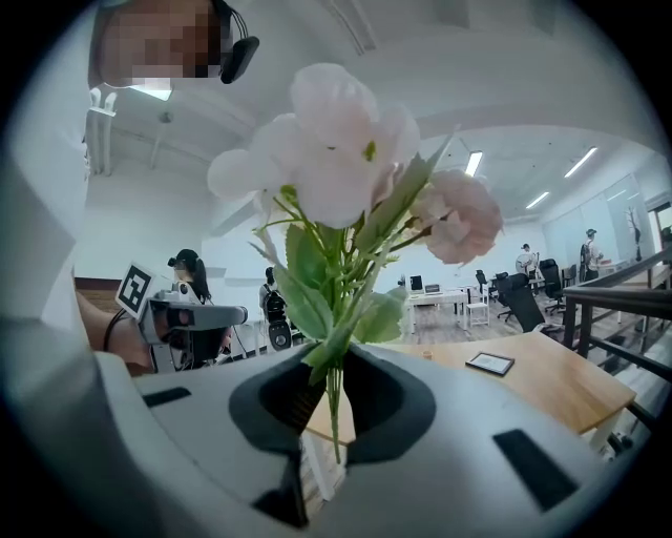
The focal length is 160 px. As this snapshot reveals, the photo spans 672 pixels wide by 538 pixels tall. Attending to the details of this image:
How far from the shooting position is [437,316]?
145.51 inches

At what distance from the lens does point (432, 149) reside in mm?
2341

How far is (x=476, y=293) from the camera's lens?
407.7 centimetres

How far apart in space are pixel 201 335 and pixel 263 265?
308.4cm

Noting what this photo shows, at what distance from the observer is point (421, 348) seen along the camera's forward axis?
0.861 meters

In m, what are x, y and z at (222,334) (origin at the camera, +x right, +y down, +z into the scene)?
(-0.172, 0.102, 0.200)

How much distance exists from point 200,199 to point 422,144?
3.933m

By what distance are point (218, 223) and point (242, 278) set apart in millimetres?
1145

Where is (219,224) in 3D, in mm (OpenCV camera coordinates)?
(-1488, -557, 1741)

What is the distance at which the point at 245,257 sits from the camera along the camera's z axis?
2.673 m

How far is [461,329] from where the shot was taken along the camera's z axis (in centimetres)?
248.9

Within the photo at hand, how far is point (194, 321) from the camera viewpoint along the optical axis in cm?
15.7

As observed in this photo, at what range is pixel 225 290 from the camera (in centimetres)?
228.5

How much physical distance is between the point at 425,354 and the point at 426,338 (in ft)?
8.270

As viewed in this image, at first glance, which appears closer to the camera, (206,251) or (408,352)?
(408,352)

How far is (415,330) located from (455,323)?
3.159 ft

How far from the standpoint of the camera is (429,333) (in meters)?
2.740

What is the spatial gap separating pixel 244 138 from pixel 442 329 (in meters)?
4.686

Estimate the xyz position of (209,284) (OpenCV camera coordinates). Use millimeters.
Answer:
(-1889, 252, 2003)
